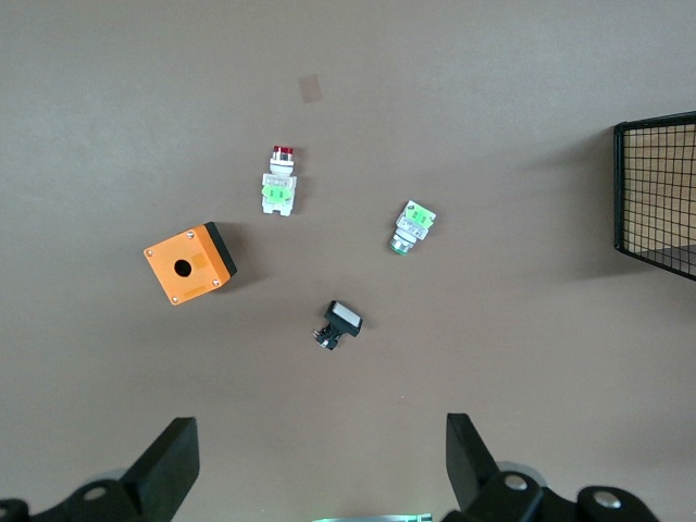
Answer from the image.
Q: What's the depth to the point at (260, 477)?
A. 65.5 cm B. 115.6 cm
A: A
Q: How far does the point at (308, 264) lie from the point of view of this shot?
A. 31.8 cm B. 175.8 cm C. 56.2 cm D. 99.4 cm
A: C
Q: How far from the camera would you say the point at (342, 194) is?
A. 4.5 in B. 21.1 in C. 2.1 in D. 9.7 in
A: B
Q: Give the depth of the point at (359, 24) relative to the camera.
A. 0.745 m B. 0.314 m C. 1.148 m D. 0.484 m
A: D
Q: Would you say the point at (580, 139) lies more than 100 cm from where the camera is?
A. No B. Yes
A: A
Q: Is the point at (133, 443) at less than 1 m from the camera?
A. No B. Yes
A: B
